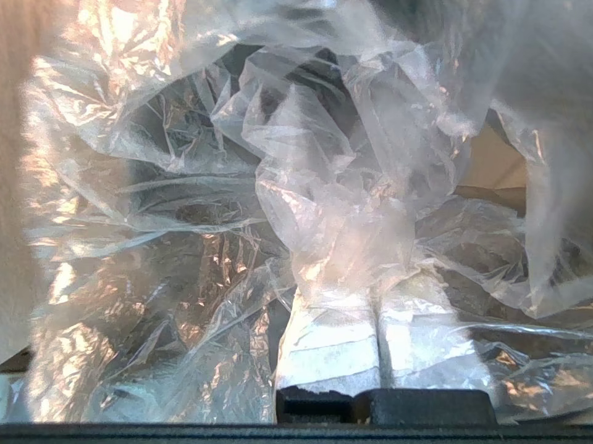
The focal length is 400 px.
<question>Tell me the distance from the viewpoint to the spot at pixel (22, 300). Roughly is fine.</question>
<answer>The spot at pixel (22, 300) sits about 33 inches away.</answer>
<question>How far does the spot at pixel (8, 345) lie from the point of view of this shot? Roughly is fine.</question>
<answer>Roughly 36 inches.</answer>
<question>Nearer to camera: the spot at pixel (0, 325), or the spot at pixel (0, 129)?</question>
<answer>The closer one is the spot at pixel (0, 129).</answer>
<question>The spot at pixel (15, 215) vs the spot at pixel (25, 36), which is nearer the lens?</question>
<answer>It looks like the spot at pixel (25, 36) is nearer.</answer>
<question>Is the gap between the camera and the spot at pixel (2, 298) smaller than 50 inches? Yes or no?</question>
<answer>yes</answer>
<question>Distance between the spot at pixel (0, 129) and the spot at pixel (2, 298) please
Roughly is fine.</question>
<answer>approx 15 inches</answer>
